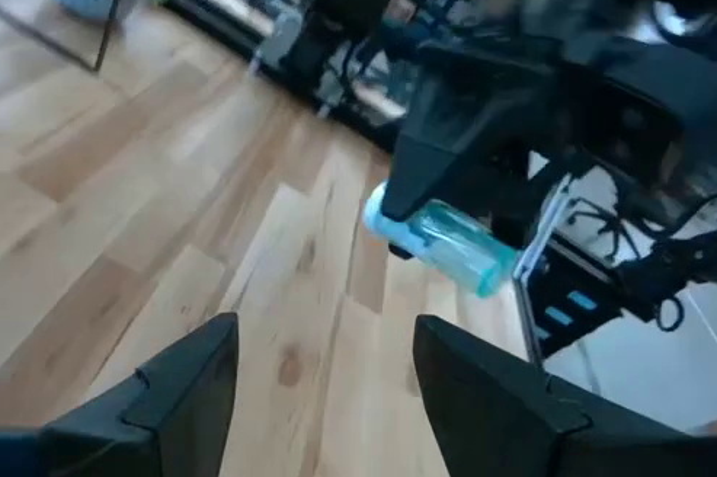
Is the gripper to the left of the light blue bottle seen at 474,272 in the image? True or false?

true

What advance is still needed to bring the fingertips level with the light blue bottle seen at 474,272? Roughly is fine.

3 inches along the approach axis.

